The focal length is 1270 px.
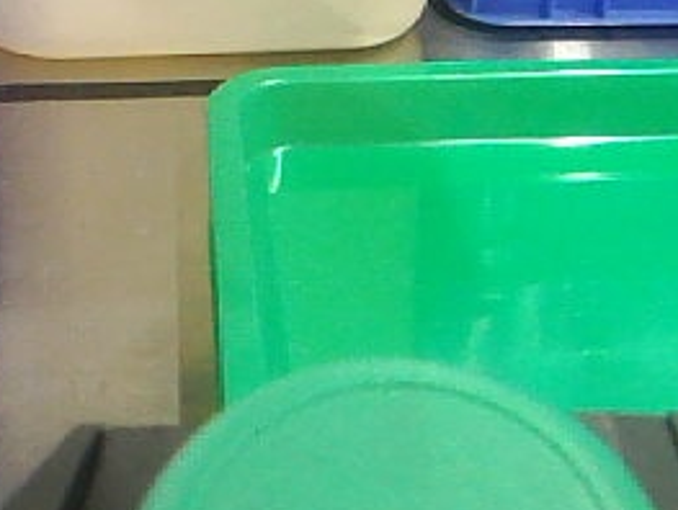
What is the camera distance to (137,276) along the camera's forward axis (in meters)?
0.471

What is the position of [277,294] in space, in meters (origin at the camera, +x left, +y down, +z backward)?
(0.022, 0.015, -0.463)

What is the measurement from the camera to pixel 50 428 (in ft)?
1.337

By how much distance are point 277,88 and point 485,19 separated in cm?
15.6

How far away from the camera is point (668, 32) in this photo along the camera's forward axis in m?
0.652

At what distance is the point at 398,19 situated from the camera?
619 millimetres

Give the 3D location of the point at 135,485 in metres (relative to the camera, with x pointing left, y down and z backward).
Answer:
(0.016, 0.018, -0.102)

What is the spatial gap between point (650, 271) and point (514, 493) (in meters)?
0.416

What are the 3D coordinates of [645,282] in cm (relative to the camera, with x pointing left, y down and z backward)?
(-11.7, 1.0, -48.1)

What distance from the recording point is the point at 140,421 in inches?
16.21

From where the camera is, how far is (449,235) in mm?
500

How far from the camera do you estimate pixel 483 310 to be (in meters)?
0.464

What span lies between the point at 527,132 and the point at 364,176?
0.079 meters

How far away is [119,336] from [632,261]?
19.7cm

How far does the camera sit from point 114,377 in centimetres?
42.7

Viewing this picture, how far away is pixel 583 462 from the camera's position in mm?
85
